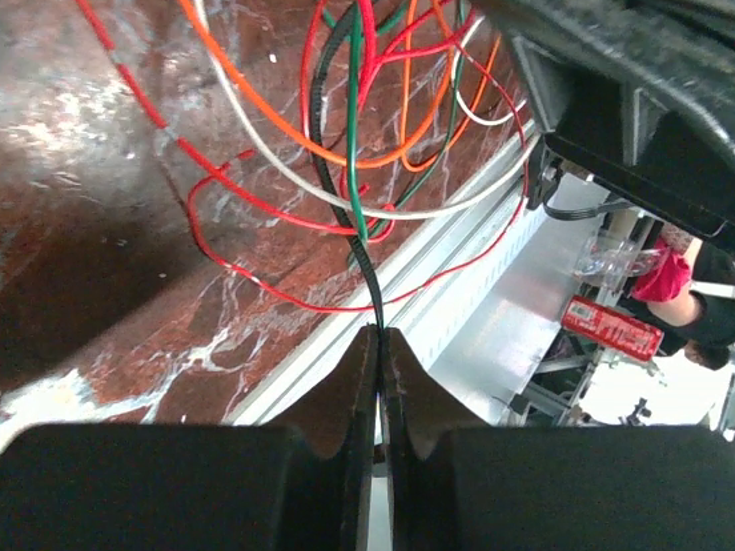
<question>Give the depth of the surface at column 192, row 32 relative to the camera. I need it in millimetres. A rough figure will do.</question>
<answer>118 millimeters</answer>
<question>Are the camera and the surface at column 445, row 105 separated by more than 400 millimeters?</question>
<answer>nope</answer>
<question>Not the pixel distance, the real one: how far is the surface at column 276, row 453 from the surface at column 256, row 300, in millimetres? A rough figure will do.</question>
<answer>148 millimeters</answer>
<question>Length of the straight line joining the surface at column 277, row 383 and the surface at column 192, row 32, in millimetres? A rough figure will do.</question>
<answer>137 millimeters</answer>
